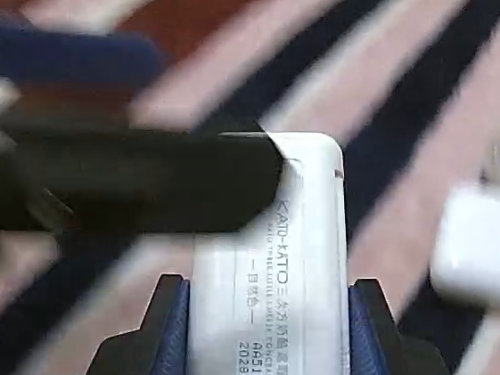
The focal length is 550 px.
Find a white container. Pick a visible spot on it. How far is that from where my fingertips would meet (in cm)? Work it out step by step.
Where the fingertips would meet: pixel (263, 305), depth: about 12.9 cm
White container: pixel (268, 324), depth: about 10.8 cm
Forward = object depth - fingertip depth = 10.8 - 12.9 = -2.1 cm
Right of the fingertips: about 0.1 cm
Down from the fingertips: about -0.2 cm
Distance = sqrt(forward^2 + right^2 + down^2) = sqrt((-2.1)^2 + 0.1^2 + (-0.2)^2) = 2.1 cm
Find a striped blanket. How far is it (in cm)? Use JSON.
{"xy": [397, 27], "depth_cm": 32.0}
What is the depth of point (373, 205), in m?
0.239
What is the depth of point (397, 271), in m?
0.218
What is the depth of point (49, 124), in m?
0.073
